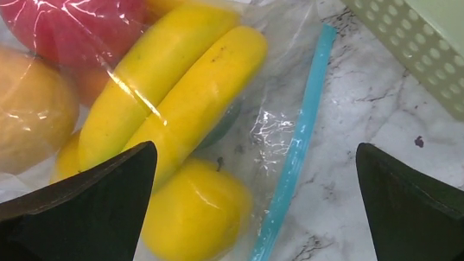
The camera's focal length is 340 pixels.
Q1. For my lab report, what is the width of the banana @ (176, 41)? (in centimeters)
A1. 3.2

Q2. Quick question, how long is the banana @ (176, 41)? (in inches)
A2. 4.8

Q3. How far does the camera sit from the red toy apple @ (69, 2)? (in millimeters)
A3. 170

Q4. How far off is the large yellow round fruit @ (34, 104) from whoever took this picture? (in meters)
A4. 0.188

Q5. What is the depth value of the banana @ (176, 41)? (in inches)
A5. 8.2

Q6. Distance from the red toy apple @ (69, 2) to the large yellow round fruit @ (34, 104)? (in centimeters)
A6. 6.2

